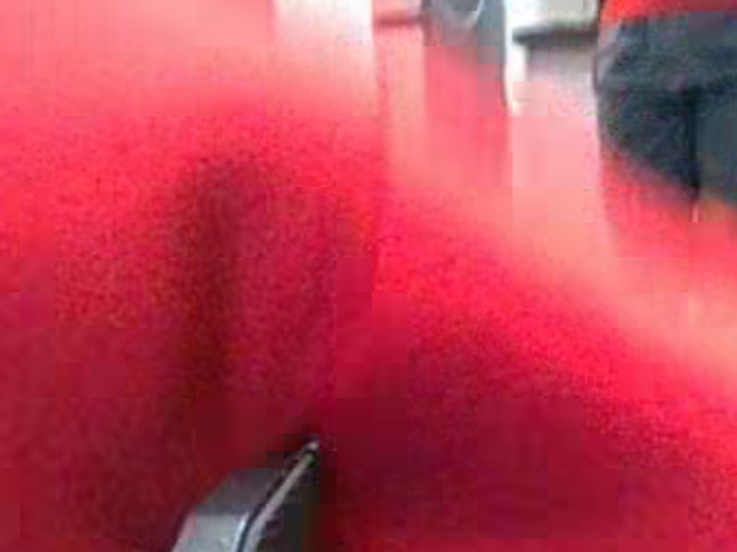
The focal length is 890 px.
The scene depth at the surface at (289, 440) is 4.5 inches.
Along the camera's viewing axis, the surface at (548, 291) is 4.2 inches out.
The distance from the camera to the surface at (269, 183) is 4.2 inches.
Measured from the camera, the surface at (227, 60) is 4.2 inches away.
